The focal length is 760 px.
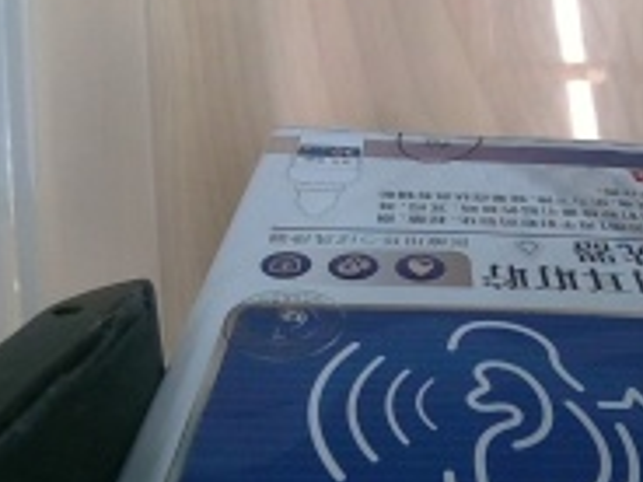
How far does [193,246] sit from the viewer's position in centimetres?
19.8

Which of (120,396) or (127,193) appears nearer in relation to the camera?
(120,396)

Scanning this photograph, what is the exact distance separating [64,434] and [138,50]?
0.148 m

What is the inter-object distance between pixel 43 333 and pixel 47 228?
0.127 meters

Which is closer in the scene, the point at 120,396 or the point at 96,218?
the point at 120,396

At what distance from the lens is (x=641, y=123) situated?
20.1 cm

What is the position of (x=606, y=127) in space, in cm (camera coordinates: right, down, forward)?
(7.9, -3.2, 20.1)

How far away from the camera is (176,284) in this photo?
0.649 feet

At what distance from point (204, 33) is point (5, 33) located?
0.047 meters

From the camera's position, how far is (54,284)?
19.7 centimetres

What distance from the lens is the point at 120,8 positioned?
201mm

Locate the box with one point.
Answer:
(490, 438)

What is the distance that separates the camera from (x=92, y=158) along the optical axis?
0.199 metres

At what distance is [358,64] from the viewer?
0.661 feet

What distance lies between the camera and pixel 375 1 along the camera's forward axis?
0.664 ft

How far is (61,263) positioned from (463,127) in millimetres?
107

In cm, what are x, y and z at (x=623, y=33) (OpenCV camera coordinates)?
(8.5, -5.8, 20.3)
